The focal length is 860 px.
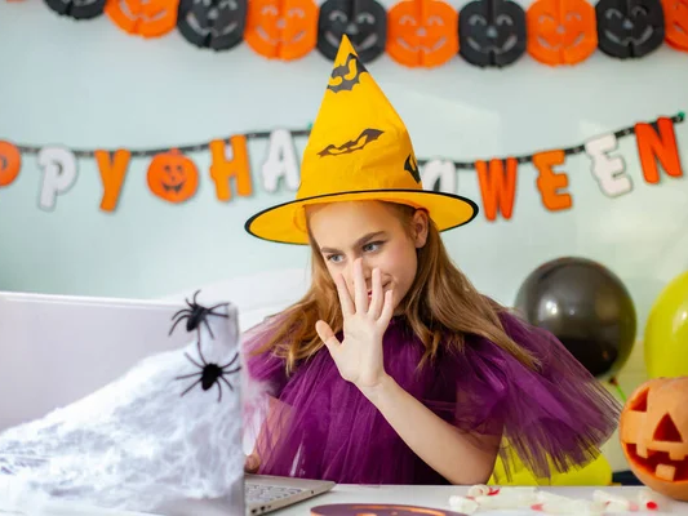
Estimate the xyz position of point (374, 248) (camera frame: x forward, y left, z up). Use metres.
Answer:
(1.79, -0.07, 0.02)

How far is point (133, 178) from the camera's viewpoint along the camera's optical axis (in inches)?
139

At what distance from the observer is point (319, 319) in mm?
2027

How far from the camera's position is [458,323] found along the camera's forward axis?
1.86 metres

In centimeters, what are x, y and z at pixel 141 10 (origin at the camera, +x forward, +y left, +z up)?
(350, 83, 101)

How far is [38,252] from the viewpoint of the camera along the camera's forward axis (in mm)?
3522

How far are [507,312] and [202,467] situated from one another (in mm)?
1148

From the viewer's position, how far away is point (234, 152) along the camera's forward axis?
353cm

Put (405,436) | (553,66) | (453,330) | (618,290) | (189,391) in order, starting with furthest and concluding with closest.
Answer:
(553,66) → (618,290) → (453,330) → (405,436) → (189,391)

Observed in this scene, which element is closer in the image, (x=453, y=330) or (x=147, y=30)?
(x=453, y=330)

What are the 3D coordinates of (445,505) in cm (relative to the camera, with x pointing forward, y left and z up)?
(123, -15, -36)

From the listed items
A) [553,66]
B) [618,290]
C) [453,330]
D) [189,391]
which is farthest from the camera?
[553,66]

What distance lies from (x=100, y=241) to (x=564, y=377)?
7.51 feet

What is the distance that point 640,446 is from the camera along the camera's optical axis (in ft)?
4.31

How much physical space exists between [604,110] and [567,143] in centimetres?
20

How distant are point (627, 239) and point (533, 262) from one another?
386 millimetres

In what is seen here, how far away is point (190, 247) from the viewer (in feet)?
11.6

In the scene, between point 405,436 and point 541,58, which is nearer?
point 405,436

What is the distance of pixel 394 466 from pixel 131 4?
2453 millimetres

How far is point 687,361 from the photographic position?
9.11 ft

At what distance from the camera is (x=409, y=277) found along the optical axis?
1844mm

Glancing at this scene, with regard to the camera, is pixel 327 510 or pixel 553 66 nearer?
pixel 327 510

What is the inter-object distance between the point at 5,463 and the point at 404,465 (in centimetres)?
90
